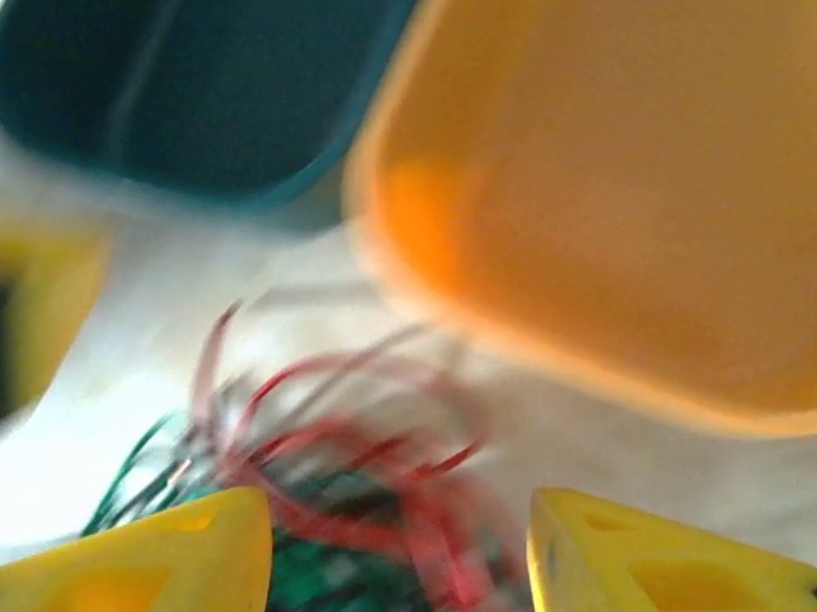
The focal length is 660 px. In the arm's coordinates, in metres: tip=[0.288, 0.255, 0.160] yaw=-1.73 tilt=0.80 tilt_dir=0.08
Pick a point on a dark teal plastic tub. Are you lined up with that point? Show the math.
Dark teal plastic tub: at (202, 19)
Where the gripper would land, going straight down: (497, 504)
Error right in the image ≈ -0.126 m
Error up in the image ≈ 0.218 m
Image right, in the arm's axes = (cos(yaw), sin(yaw)) = (cos(-1.73), sin(-1.73)) = (-0.159, -0.987)
Image up, in the arm's axes = (-sin(yaw), cos(yaw)) = (0.987, -0.159)
Move = error right · image right + error up · image up = -0.126 · (-0.159, -0.987) + 0.218 · (0.987, -0.159) = (0.235, 0.090) m
New position = tip + move = (0.288, 0.255) + (0.235, 0.090) = (0.523, 0.345) m
Length of the move = √(0.235² + 0.090²) = 0.252 m
Lined up (within 0.02 m)? 0.252 ≥ 0.02, so no
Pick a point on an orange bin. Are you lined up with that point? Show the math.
Orange bin: at (643, 162)
Where the gripper would land, going straight down: (497, 504)
Error right in the image ≈ 0.062 m
Error up in the image ≈ 0.120 m
Image right, in the arm's axes = (cos(yaw), sin(yaw)) = (cos(-1.73), sin(-1.73)) = (-0.159, -0.987)
Image up, in the arm's axes = (-sin(yaw), cos(yaw)) = (0.987, -0.159)
Move = error right · image right + error up · image up = 0.062 · (-0.159, -0.987) + 0.120 · (0.987, -0.159) = (0.109, -0.080) m
New position = tip + move = (0.288, 0.255) + (0.109, -0.080) = (0.397, 0.175) m
Length of the move = √(0.109² + (-0.080)²) = 0.135 m
Lined up (within 0.02 m)? 0.135 ≥ 0.02, so no
